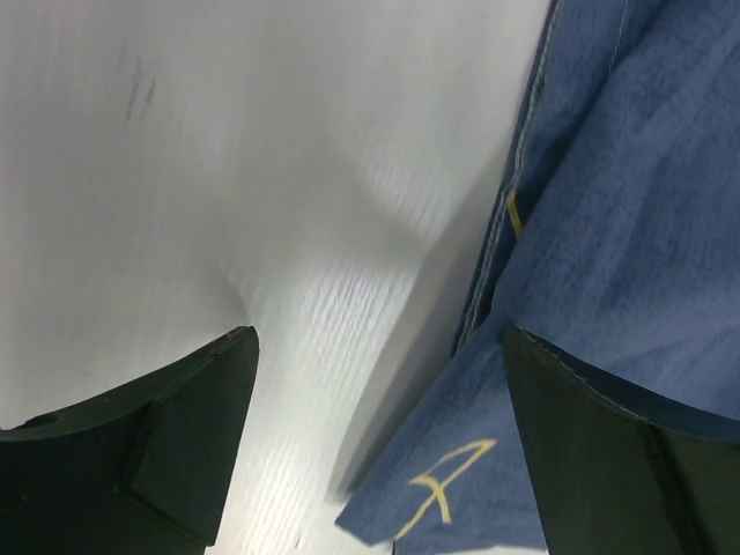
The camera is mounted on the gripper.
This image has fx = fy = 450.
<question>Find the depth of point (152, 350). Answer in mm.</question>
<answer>Roughly 143mm.</answer>
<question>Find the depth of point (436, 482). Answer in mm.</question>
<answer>Roughly 201mm.</answer>
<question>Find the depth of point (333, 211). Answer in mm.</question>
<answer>Roughly 144mm.</answer>
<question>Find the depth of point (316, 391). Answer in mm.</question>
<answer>Roughly 171mm.</answer>
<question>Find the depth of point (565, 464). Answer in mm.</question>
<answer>Roughly 99mm.</answer>
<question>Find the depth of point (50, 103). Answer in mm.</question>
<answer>Roughly 110mm.</answer>
